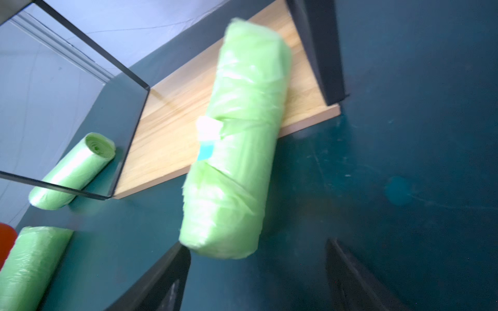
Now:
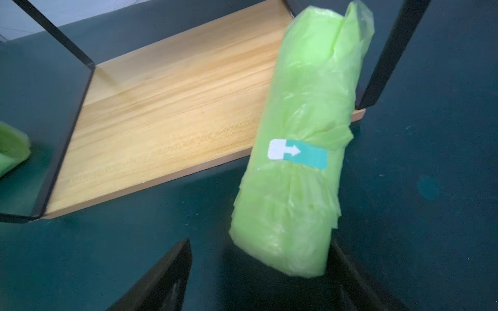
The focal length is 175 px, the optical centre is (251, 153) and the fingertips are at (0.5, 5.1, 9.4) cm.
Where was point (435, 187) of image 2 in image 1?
[407, 191]
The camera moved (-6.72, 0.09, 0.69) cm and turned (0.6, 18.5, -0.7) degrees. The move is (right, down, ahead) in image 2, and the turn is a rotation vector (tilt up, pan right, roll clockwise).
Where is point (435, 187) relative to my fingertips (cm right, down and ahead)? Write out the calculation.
In image 1: (407, 191)
Lens distortion: small
Without the rotation = (407, 191) rotated by (-0.6, -18.5, 0.7) degrees = (326, 187)
Shift in x = 326 − 435 = -109 px
Pixels from centre = 326 − 251 = 75 px
Depth = (focal length × move right − pixels from centre × move ahead) / shift = (175 × (-6.72) − 75 × 0.69) / (-109) = (-1176 − 51.75) / (-109) = -1227.75 / (-109) = 11.3 cm
Right of the camera = (x − centre x) × depth / focal length = (435 − 251) × 11.3 / 175 = 11.9 cm
Down from the camera = (y − centre y) × depth / focal length = (187 − 153) × 11.3 / 175 = 2.2 cm
Offset = (right, down, depth) − fingertips = (11.9, 2.2, 11.3) − (0.5, 5.1, 9.4) = (11.4, -2.9, 1.9) cm
Between the fingers? no
